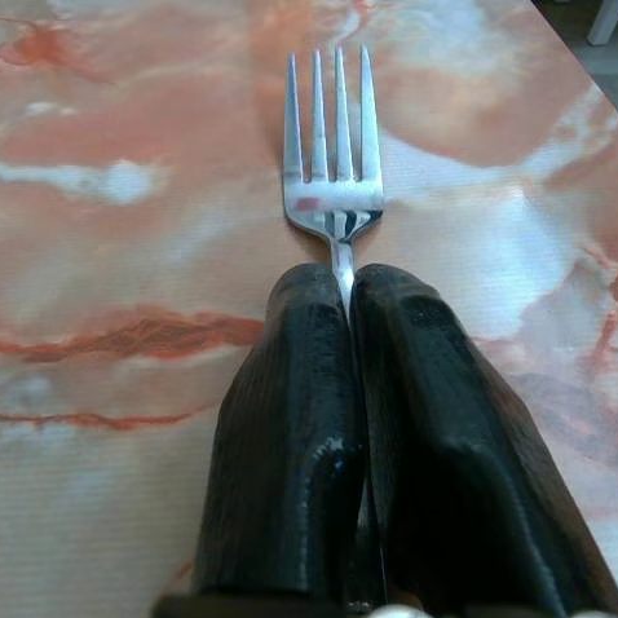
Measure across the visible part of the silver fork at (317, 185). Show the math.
True size ≈ 2.2 cm
Opposite edges: (284, 188), (380, 180)
Size in pixels = sqrt((380 - 284)^2 + (188 - 180)^2) = 96 px
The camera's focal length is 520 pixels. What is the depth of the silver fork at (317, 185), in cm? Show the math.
Depth = focal length * true size / size in pixels = 520 * 2.2 / 96 = 11.9 cm
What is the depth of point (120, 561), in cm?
8.2
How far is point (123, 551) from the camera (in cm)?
8.3
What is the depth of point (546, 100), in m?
0.149
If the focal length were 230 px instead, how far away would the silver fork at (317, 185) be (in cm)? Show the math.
Depth = focal length * true size / size in pixels = 230 * 2.2 / 96 = 5.3 cm
